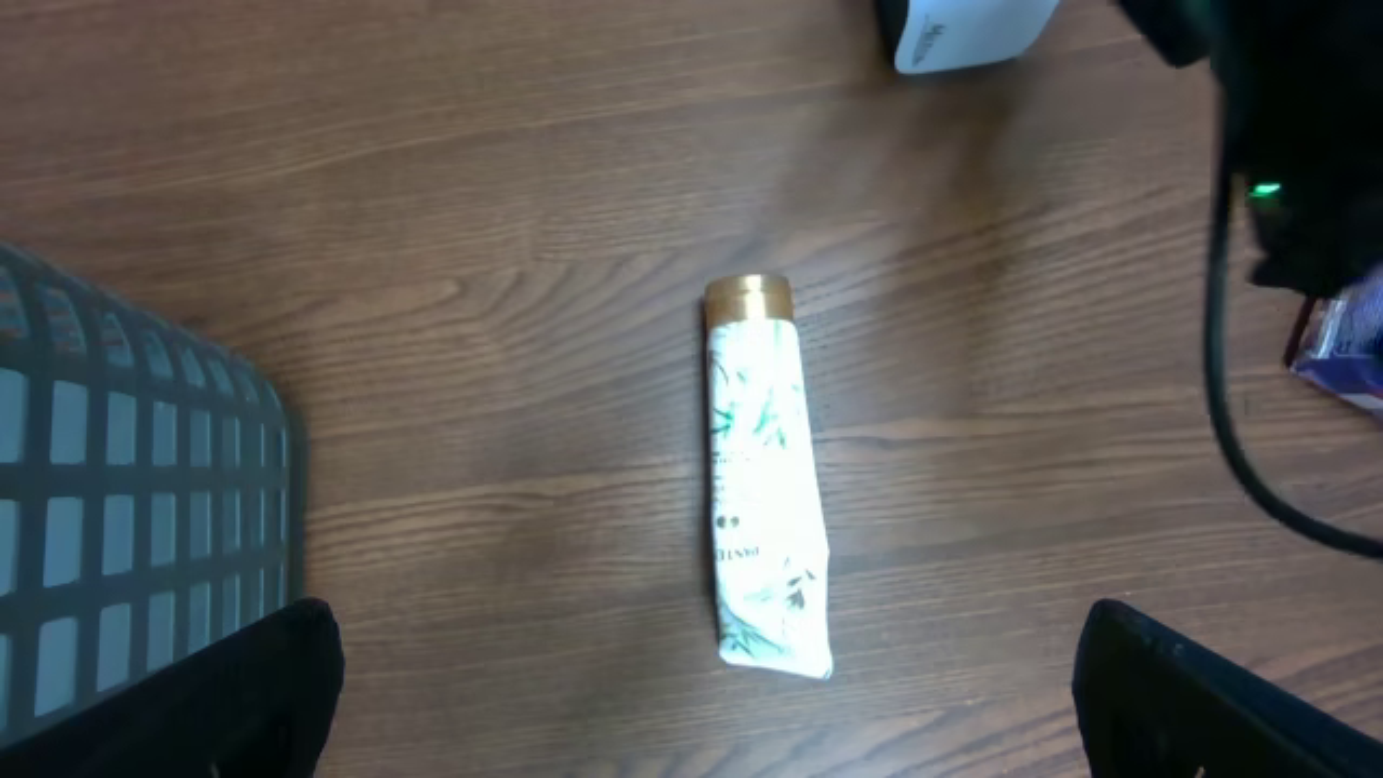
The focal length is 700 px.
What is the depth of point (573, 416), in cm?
40.2
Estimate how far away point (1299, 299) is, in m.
0.422
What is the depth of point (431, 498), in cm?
39.4
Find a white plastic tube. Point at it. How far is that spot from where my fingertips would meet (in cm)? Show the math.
Where the fingertips would meet: at (687, 640), depth ≈ 9.5 cm
White plastic tube: at (766, 498), depth ≈ 35.6 cm
Ahead = object depth − fingertip depth = 35.6 − 9.5 = 26.1 cm
Right of the fingertips ≈ 3.7 cm
Down from the fingertips ≈ 2.0 cm
Total distance = √(ahead² + right² + down²) = √(26.1² + 3.7² + 2.0²) = 26.4 cm
